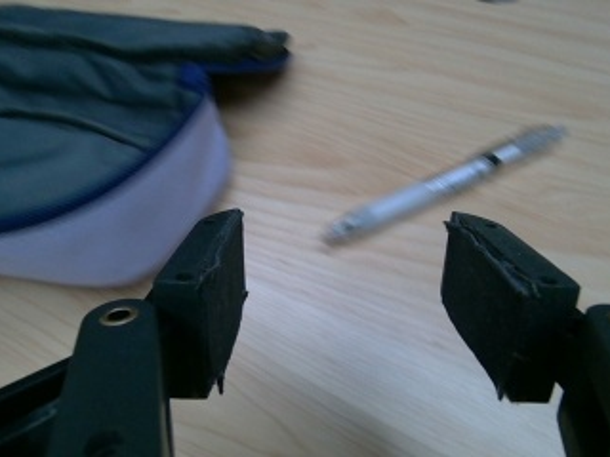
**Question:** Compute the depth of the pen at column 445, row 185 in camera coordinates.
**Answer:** approximately 7.5 inches

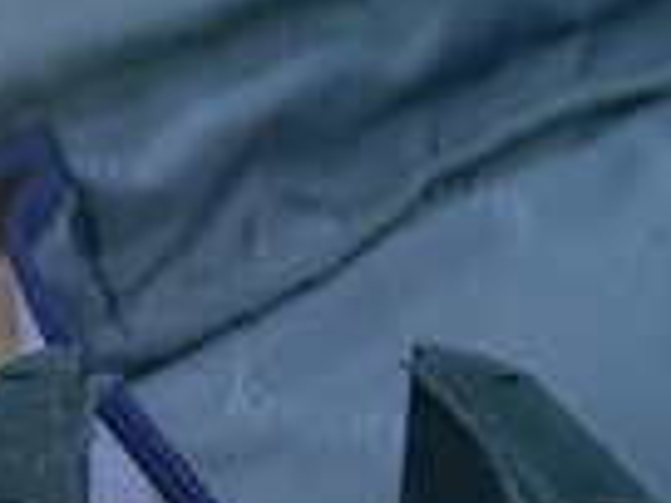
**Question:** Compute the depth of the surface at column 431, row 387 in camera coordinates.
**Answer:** approximately 3.8 inches

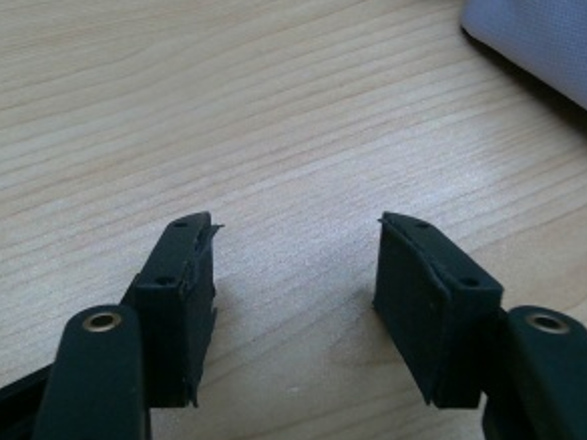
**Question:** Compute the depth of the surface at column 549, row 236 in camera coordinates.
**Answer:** approximately 5.0 inches

